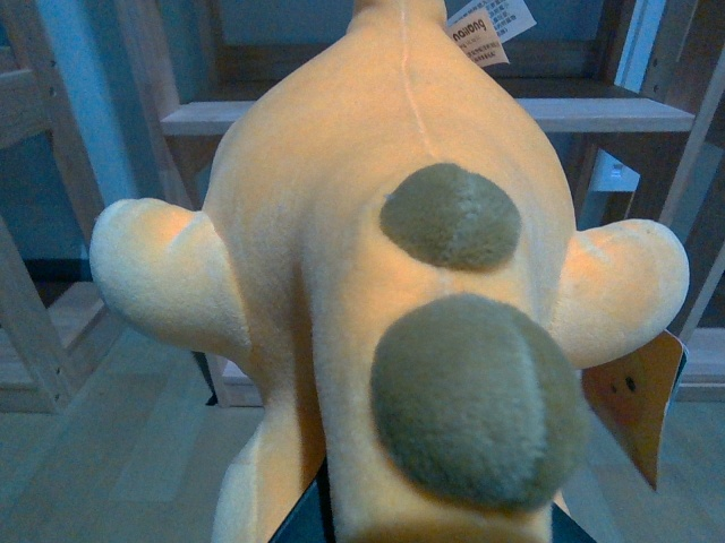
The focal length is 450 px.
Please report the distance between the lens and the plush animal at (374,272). 0.064 metres.
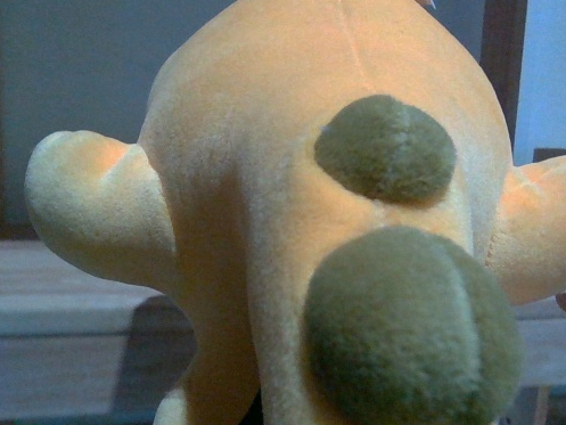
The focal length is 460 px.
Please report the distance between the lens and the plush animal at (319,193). 0.063 metres.
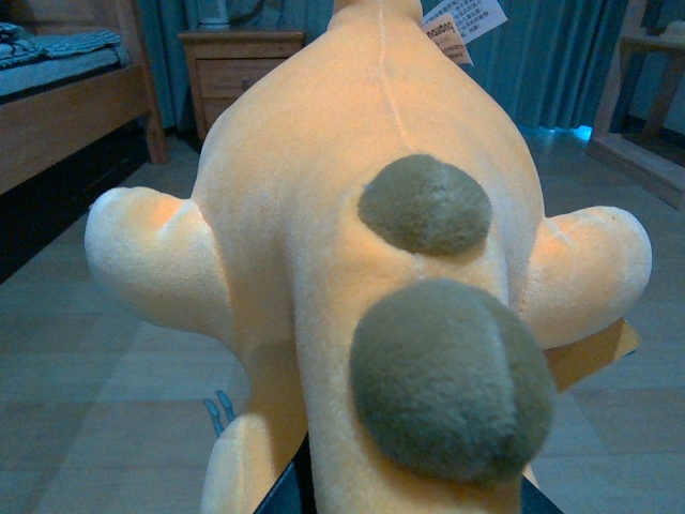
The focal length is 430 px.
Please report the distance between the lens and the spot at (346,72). 0.112 metres.
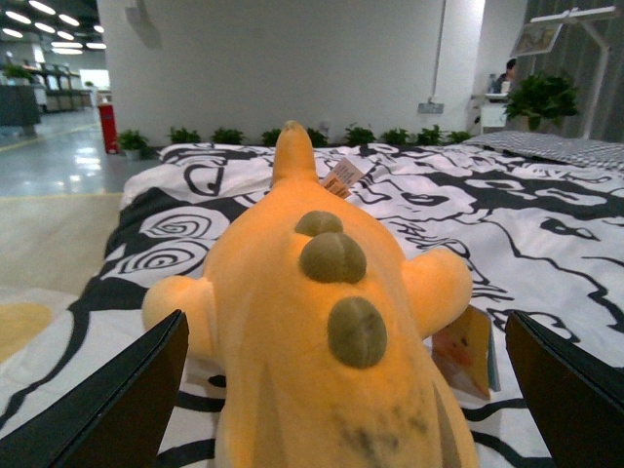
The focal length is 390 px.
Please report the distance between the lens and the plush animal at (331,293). 0.118 metres.
